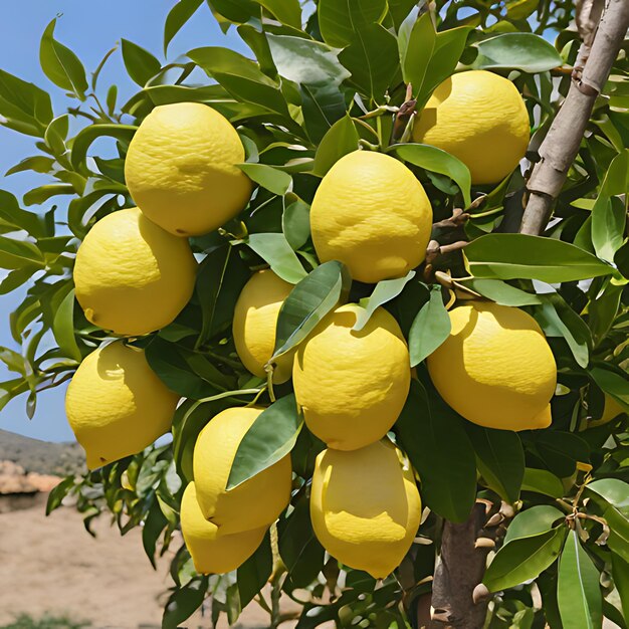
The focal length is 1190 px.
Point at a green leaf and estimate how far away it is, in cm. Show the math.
Position in the image: (532, 259)
Opposite edges: (465, 253), (613, 268)
Size in pixels = √((613 - 465)² + (268 - 253)²) = 149 px
True size ≈ 8.7 cm
Depth = focal length × true size / size in pixels = 1190 × 8.7 / 149 = 69.5 cm
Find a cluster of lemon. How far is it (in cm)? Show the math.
Position in the image: (332, 358)
Opposite edges: (90, 458), (525, 149)
Size in pixels = √((525 - 90)² + (458 - 149)²) = 534 px
True size ≈ 32.3 cm
Depth = focal length × true size / size in pixels = 1190 × 32.3 / 534 = 72.0 cm
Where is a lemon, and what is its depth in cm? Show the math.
Position in the image: (352, 378)
Opposite edges: (338, 449), (362, 308)
Size in pixels = √((362 - 338)² + (449 - 308)²) = 143 px
True size ≈ 8.1 cm
Depth = focal length × true size / size in pixels = 1190 × 8.1 / 143 = 67.4 cm
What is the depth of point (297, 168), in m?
0.754
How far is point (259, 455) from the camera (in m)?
0.692
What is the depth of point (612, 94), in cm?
82.6
